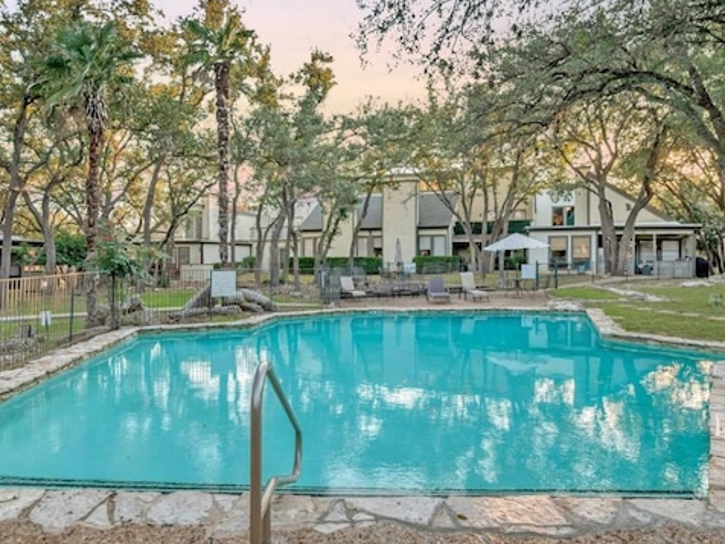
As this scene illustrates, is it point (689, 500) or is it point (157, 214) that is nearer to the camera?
point (689, 500)

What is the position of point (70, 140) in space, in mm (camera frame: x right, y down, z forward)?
(-11845, -5331, 21460)

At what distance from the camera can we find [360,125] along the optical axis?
2158 centimetres

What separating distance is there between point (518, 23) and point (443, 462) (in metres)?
4.88

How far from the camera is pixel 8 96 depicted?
52.9ft

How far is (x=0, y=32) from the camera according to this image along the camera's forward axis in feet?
50.4

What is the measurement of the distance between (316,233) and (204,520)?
112 feet

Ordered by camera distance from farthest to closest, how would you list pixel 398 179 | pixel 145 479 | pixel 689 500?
1. pixel 398 179
2. pixel 145 479
3. pixel 689 500

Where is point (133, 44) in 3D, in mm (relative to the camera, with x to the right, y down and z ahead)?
(-7715, -7647, 17682)

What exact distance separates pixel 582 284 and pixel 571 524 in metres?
22.4

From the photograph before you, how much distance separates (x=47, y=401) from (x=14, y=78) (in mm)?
13390

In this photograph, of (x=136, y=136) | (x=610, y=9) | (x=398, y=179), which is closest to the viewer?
(x=610, y=9)

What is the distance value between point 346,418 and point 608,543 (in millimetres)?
4191

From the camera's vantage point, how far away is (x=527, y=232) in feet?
106

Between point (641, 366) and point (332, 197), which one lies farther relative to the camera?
point (332, 197)

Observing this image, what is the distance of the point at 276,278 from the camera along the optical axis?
970 inches

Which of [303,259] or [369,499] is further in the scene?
[303,259]

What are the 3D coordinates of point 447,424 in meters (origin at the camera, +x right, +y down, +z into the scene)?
(1.04, 1.88, 6.60)

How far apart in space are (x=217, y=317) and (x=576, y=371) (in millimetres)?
9929

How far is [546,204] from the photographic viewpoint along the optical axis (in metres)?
33.1

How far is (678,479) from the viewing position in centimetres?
481

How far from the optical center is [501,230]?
29387mm

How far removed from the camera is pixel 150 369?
33.1 ft
